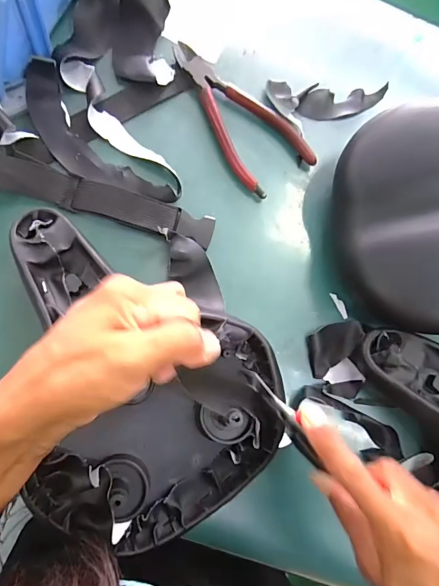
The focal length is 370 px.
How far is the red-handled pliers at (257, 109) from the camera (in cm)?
33.7
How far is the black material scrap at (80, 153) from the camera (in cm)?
31.4
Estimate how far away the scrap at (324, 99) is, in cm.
34.5
